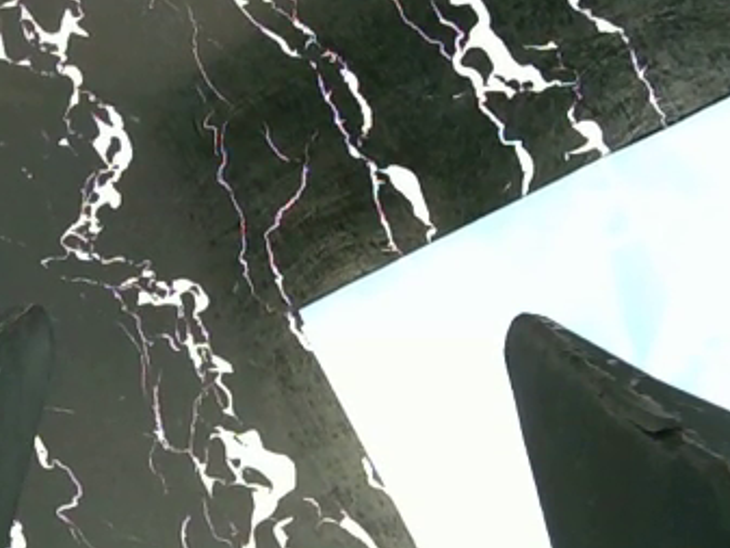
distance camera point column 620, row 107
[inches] 12.3 in
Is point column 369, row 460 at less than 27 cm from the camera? no
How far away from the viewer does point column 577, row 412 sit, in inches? 4.8 in
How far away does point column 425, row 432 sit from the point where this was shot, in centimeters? 33.9 cm
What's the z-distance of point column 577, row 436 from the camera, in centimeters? 12.2 cm
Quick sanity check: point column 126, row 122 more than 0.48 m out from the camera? no
